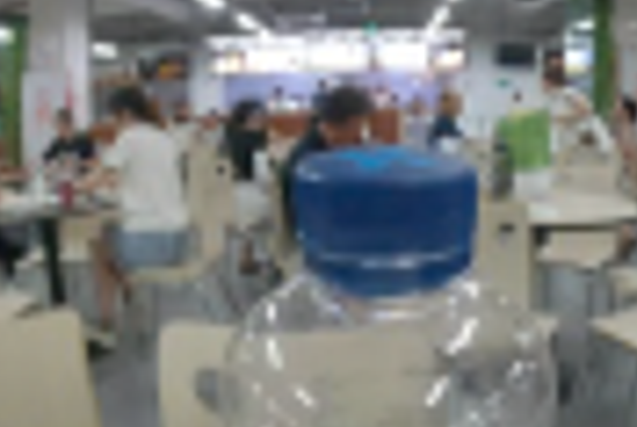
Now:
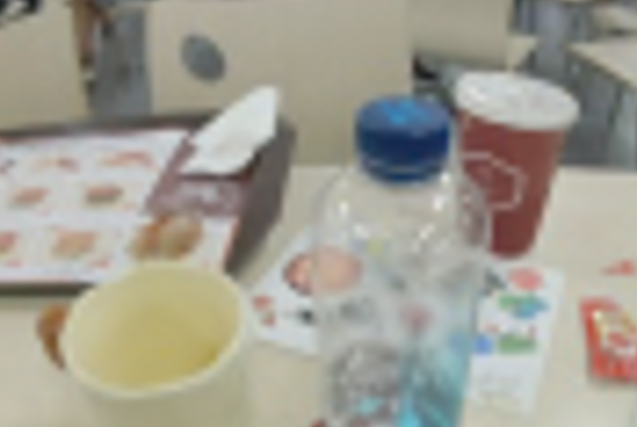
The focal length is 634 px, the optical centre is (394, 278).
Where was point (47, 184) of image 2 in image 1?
out of view
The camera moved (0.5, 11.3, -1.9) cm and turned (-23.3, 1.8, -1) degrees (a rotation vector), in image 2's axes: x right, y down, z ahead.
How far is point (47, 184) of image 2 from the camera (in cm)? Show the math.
Match in image 1: out of view, so can't triangulate
Estimated depth ≈ 57.9 cm
